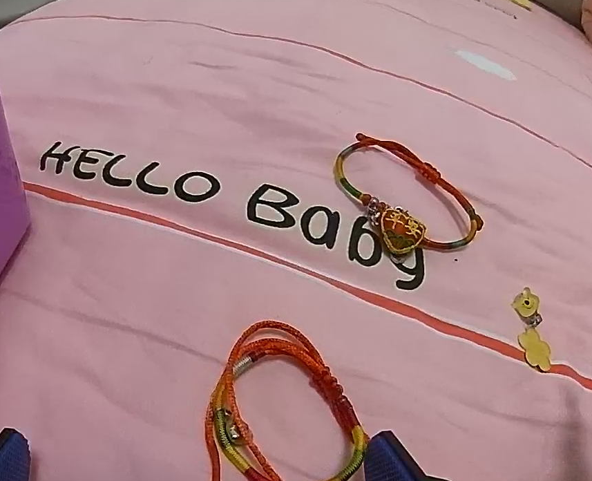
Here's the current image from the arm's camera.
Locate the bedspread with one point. (267, 81)
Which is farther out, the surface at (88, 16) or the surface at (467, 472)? The surface at (88, 16).
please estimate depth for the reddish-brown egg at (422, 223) Can't see any reddish-brown egg.
